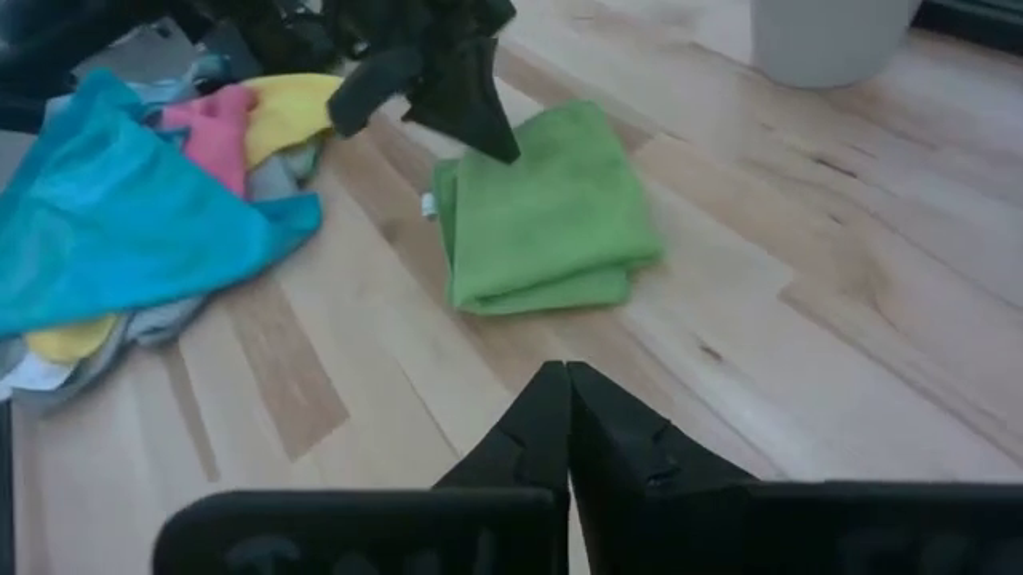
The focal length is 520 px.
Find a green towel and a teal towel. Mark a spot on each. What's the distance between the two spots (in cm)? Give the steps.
Green towel: at (545, 218), depth ≈ 34.8 cm
Teal towel: at (130, 237), depth ≈ 41.5 cm
Offset in the image plane ≈ 33.2 cm
Depth offset = 41.5 - 34.8 = 6.7 cm
Straight-line distance = √(offset in the image plane² + depth offset²) = √(33.2² + 6.7²) = 33.9 cm
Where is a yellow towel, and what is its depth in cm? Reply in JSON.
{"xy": [66, 344], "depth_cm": 40.2}
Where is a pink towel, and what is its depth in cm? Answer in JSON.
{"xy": [214, 114], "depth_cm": 46.4}
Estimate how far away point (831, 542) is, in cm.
3.5
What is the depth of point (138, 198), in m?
0.419
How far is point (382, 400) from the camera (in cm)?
32.9
